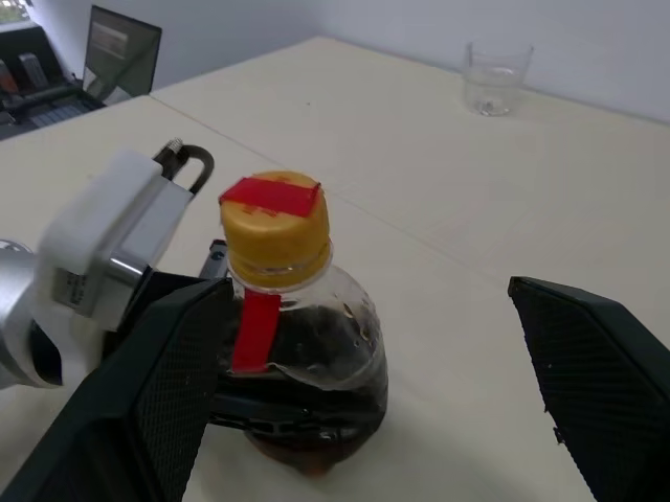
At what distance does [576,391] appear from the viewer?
0.252 ft

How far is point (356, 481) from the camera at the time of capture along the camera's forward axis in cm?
22.0

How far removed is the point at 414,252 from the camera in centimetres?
35.2

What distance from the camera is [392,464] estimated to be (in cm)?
22.5

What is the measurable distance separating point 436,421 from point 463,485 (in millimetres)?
36

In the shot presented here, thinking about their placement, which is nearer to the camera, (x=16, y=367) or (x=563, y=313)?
(x=563, y=313)

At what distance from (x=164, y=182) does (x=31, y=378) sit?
0.354 feet

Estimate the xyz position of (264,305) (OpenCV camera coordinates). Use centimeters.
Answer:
(-1.8, 1.6, 11.9)

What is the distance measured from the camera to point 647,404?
0.199 feet

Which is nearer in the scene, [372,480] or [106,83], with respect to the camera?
[372,480]

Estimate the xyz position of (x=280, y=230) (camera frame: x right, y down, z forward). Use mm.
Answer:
(-12, -5, 101)

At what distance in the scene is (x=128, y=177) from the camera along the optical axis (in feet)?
0.388

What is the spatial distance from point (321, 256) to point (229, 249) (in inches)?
0.98

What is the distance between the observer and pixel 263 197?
10.7cm

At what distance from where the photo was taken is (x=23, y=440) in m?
0.245

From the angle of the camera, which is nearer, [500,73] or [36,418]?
[36,418]

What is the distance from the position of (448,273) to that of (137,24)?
2.808 ft
